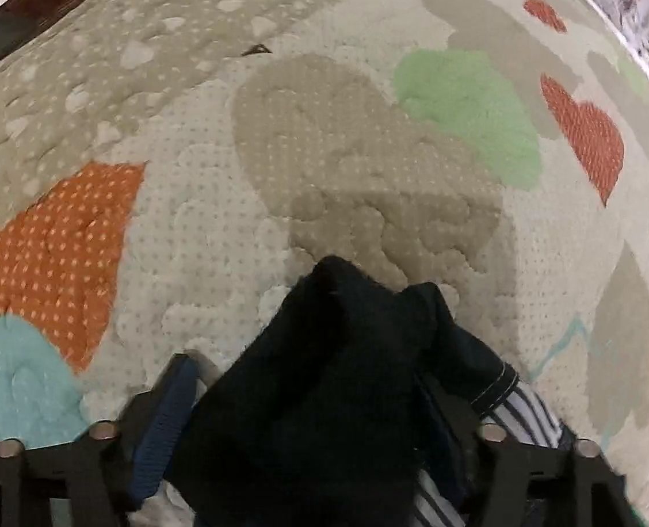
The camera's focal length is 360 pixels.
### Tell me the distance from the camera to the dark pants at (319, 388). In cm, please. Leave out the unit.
10.3

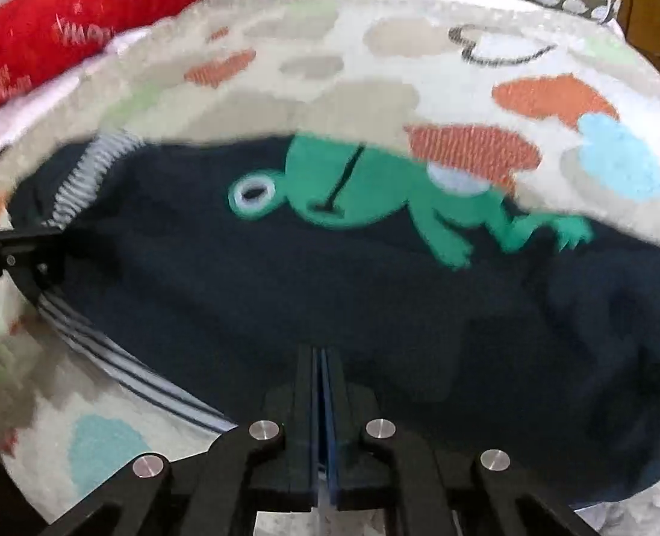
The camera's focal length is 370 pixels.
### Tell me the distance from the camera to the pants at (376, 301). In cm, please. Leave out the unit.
15.0

